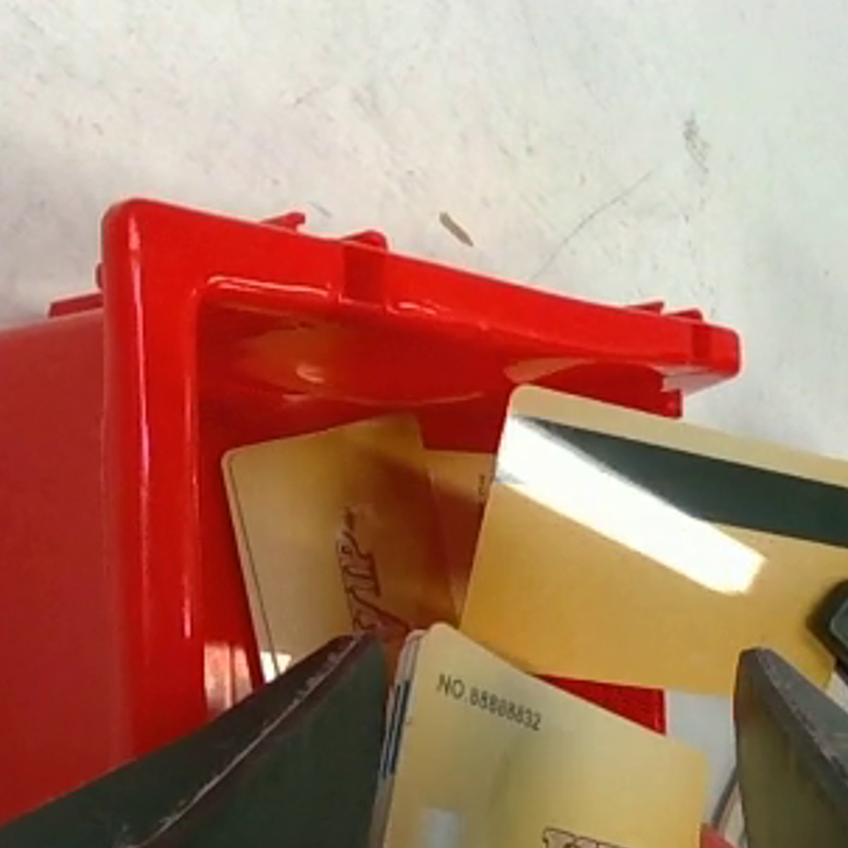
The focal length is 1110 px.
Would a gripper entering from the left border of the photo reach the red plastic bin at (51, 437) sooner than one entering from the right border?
yes
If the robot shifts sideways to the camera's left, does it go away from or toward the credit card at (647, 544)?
away from
